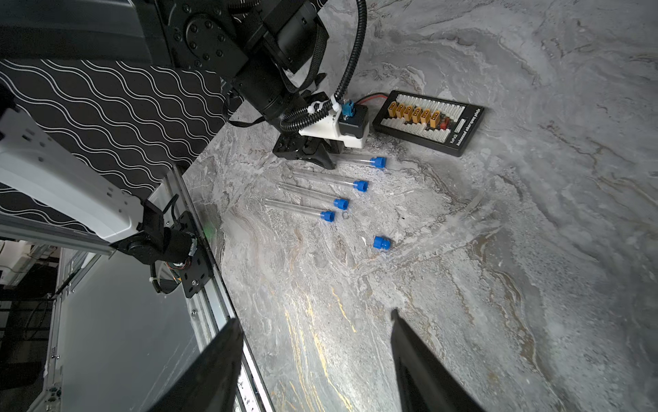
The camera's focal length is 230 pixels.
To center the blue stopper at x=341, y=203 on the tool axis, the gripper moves 3 cm to the right and 8 cm down.
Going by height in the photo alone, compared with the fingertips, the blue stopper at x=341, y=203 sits higher.
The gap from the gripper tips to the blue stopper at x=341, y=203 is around 28 cm.
